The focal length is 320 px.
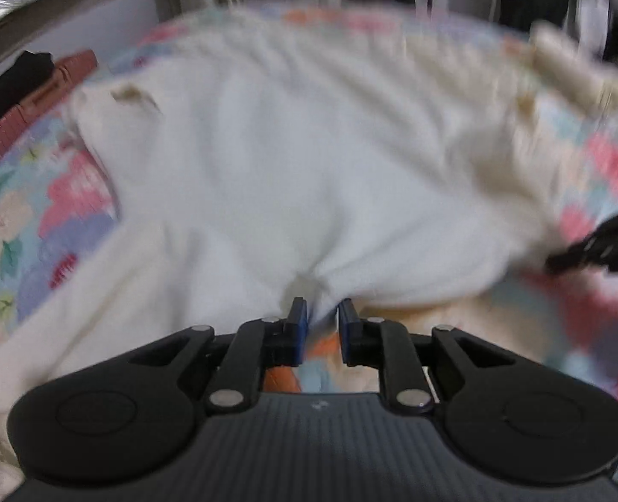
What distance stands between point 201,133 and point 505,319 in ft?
1.174

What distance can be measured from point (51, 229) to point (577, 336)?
1.725 ft

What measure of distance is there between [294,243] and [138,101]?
340 millimetres

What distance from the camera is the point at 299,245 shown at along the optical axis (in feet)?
0.807

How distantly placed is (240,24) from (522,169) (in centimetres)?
62.1

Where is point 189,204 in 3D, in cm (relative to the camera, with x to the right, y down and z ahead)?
(-10.8, -4.2, 27.5)

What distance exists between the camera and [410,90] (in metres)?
0.391

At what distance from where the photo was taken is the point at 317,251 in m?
0.241

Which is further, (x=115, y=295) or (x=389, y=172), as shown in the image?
(x=389, y=172)

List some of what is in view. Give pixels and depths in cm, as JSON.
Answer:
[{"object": "white fleece", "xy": [314, 160], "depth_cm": 30.4}]

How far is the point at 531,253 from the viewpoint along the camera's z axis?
0.238 m

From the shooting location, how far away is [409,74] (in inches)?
16.57

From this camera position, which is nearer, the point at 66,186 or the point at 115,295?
the point at 115,295

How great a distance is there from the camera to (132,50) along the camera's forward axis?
2.128 feet

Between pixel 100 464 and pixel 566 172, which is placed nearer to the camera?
pixel 100 464

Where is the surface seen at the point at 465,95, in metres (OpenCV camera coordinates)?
(0.231, -0.232, 0.395)

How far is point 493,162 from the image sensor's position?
0.306 m

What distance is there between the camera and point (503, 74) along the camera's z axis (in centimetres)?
36.4
